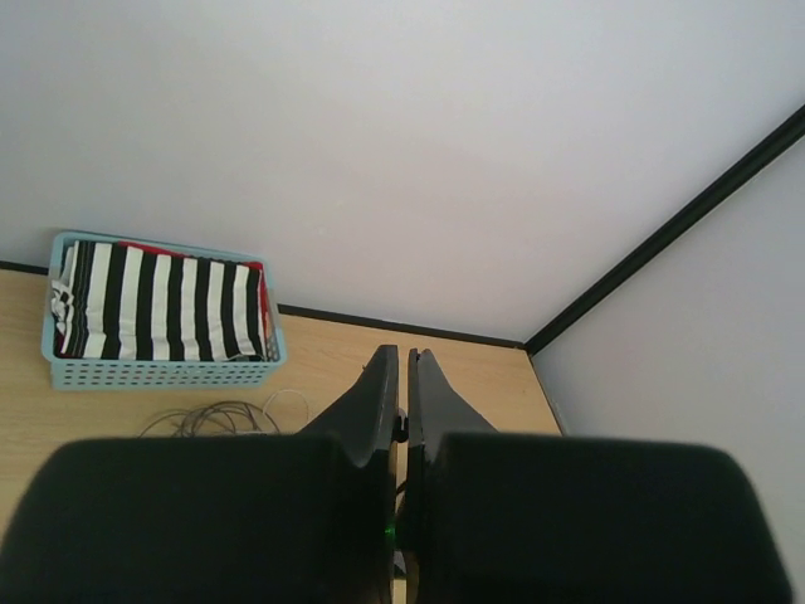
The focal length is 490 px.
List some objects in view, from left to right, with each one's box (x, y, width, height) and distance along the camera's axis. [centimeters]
light blue plastic basket: [42, 232, 245, 158], 58.4 cm
black white striped cloth: [52, 242, 216, 119], 66.2 cm

